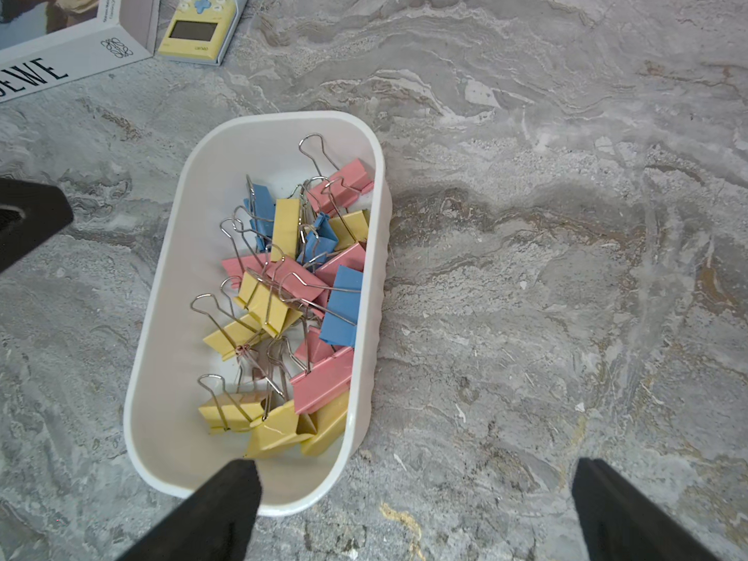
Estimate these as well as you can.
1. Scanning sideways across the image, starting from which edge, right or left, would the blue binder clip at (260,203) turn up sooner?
left
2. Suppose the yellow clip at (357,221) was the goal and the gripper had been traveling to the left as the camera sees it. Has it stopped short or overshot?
stopped short
